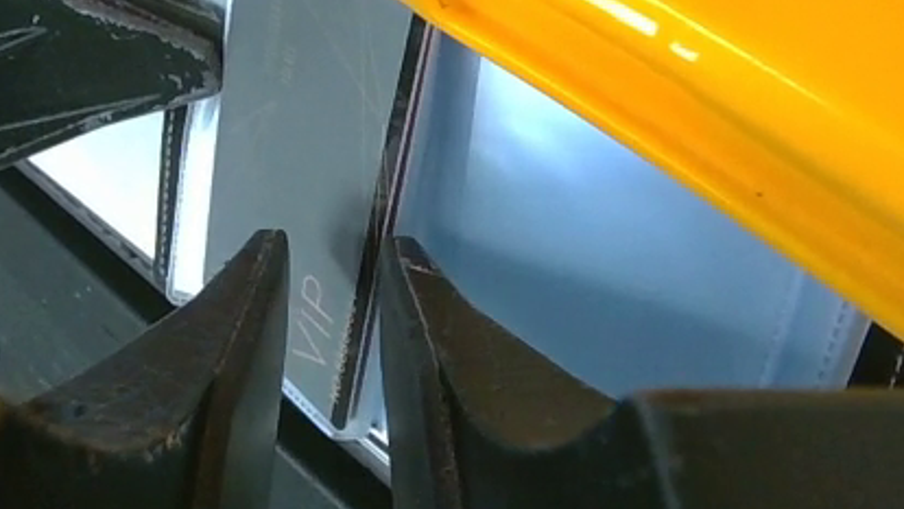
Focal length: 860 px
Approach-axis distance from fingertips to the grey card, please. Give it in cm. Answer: 3.4 cm
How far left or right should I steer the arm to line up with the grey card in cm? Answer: left by 0.3 cm
